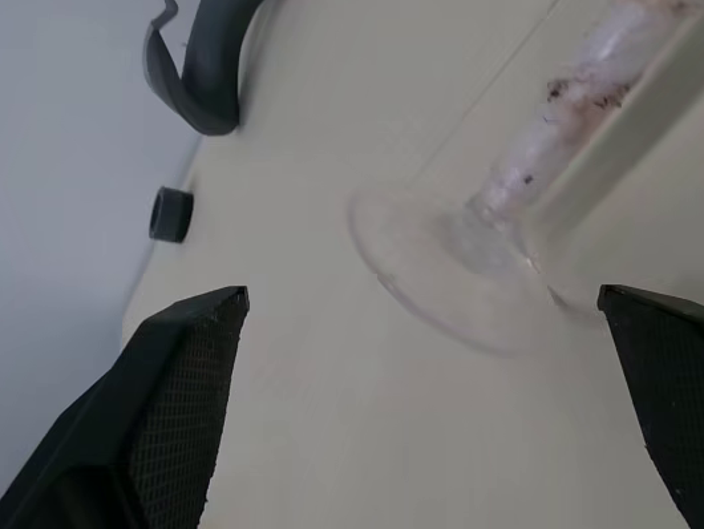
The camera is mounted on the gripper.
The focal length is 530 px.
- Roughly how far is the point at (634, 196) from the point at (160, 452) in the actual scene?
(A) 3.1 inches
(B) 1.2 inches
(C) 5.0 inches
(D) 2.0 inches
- (C)
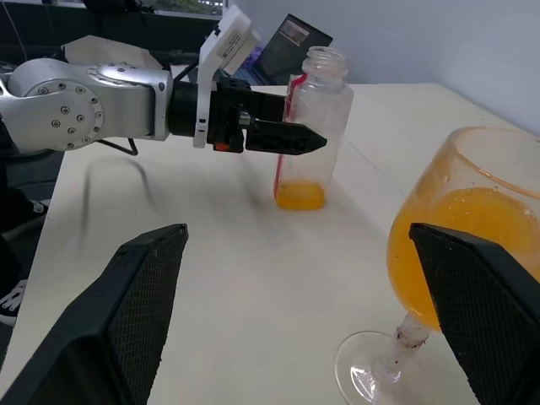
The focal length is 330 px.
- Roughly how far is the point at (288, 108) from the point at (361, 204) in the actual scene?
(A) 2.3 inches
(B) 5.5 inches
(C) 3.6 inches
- (B)
